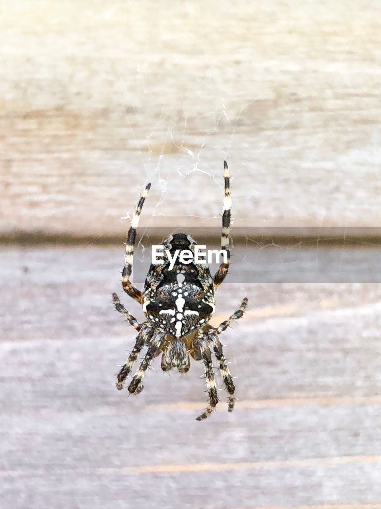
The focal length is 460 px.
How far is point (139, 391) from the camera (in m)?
0.06
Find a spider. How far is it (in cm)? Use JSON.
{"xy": [179, 309], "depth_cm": 5.4}
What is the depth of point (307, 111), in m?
0.06
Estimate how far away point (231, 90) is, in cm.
5.5
